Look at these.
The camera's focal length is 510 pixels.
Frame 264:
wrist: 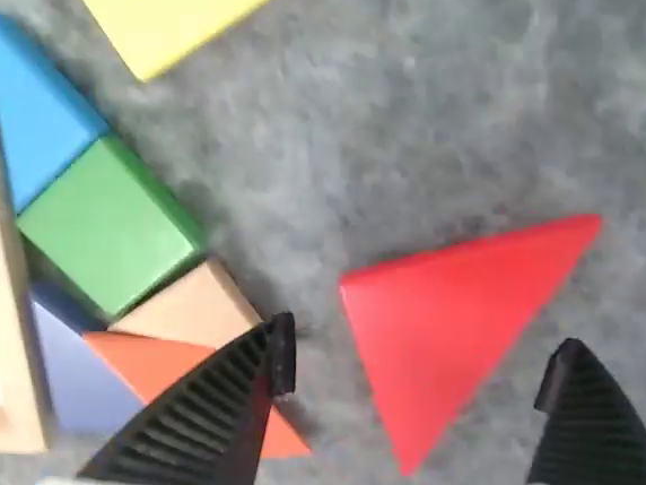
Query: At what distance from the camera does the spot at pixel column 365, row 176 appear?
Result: The camera sees the spot at pixel column 365, row 176 at a depth of 0.134 metres.
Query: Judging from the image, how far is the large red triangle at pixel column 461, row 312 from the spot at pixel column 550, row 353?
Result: The actual distance between the large red triangle at pixel column 461, row 312 and the spot at pixel column 550, row 353 is close to 0.033 metres.
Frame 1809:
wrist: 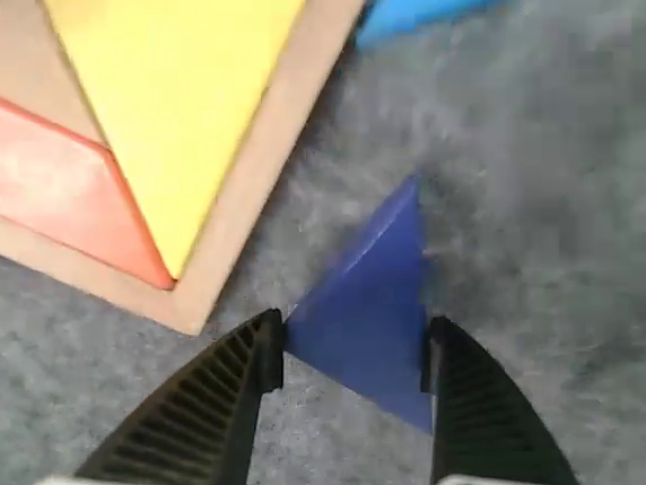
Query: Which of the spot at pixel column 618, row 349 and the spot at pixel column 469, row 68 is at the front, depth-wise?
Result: The spot at pixel column 618, row 349 and the spot at pixel column 469, row 68 differ in depth, and the closer of them is the spot at pixel column 469, row 68.
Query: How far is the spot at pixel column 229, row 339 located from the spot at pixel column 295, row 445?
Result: The spot at pixel column 295, row 445 lies at a distance from the spot at pixel column 229, row 339 of about 0.059 metres.
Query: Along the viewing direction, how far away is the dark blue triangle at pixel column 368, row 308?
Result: The estimated depth of the dark blue triangle at pixel column 368, row 308 from the camera is 0.118 metres.
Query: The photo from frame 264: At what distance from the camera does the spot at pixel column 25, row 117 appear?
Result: From where the picture was taken, the spot at pixel column 25, row 117 is about 0.121 metres away.
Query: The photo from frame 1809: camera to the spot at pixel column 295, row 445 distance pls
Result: Relative to the camera, the spot at pixel column 295, row 445 sits at a depth of 0.153 metres.
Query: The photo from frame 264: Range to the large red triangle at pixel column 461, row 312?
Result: The photo places the large red triangle at pixel column 461, row 312 at a depth of 0.141 metres.
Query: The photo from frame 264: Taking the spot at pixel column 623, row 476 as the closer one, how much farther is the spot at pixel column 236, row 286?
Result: The front-to-back separation from the spot at pixel column 623, row 476 back to the spot at pixel column 236, row 286 is 0.065 metres.
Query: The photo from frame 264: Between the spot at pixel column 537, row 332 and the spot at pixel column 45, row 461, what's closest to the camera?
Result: Of the spot at pixel column 45, row 461 and the spot at pixel column 537, row 332, the one nearer the lens is the spot at pixel column 537, row 332.
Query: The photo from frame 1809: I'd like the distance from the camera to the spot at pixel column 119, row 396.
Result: Looking through the camera, the spot at pixel column 119, row 396 is about 0.146 metres away.
